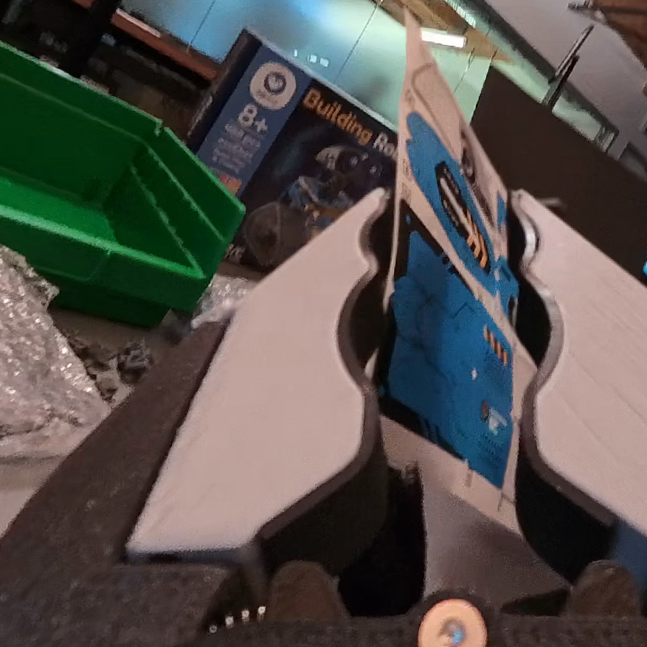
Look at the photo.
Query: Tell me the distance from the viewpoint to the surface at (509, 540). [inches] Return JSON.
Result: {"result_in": 15.7}
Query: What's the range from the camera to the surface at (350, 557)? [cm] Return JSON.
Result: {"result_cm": 8.0}
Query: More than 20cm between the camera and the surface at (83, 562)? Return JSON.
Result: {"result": false}
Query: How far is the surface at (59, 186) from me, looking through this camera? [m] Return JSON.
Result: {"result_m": 0.628}
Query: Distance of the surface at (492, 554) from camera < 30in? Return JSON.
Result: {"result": true}
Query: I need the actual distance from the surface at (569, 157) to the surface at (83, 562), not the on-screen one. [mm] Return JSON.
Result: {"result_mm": 983}
